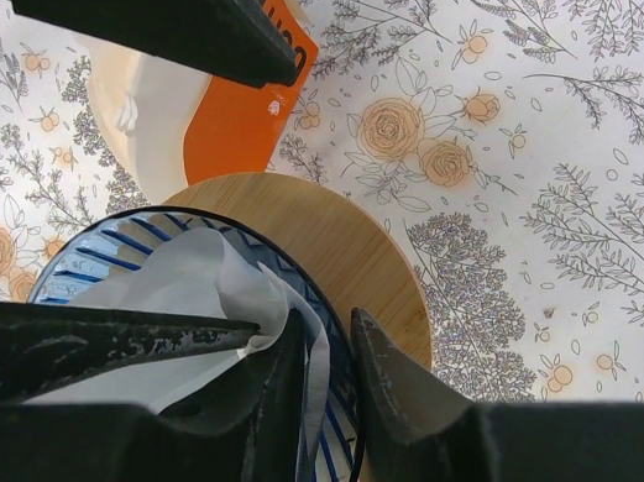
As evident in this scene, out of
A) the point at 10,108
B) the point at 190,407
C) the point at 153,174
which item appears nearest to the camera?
the point at 190,407

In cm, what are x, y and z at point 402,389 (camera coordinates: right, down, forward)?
(1.4, 2.6, 8.3)

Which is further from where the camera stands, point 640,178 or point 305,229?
point 640,178

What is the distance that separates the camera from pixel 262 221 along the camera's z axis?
16.2 centimetres

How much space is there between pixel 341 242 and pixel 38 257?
290 mm

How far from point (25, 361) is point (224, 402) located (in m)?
0.029

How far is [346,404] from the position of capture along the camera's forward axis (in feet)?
0.362

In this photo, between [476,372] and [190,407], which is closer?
[190,407]

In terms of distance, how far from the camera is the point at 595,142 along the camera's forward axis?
0.277 meters

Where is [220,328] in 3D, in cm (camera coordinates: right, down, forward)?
(-2.1, 1.8, 9.8)

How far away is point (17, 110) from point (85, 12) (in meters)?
0.312

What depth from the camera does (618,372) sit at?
0.269m

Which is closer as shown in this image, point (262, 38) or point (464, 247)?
point (262, 38)

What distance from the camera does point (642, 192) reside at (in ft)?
0.888

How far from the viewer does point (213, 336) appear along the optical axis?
9.6 centimetres

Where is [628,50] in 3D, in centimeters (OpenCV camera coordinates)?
(17.6, -10.9, 27.5)

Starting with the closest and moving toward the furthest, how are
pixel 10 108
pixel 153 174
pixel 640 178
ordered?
1. pixel 153 174
2. pixel 640 178
3. pixel 10 108

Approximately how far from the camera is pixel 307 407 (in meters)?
0.105

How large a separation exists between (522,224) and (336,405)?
21.3 centimetres

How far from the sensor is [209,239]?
117mm

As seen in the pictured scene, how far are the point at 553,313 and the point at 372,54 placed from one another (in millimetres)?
192

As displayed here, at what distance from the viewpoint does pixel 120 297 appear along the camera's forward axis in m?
0.118

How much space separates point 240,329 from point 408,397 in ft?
0.133
